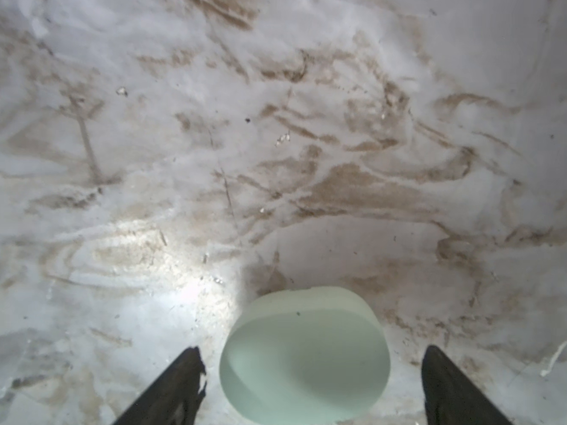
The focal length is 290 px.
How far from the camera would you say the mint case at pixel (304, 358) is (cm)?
9.5 centimetres

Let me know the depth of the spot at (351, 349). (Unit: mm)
94 millimetres

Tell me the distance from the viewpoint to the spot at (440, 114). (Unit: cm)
10.4 centimetres

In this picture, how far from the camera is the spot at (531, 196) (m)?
0.105 metres

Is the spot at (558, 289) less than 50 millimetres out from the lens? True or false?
false

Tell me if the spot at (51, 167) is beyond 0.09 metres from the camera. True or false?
true

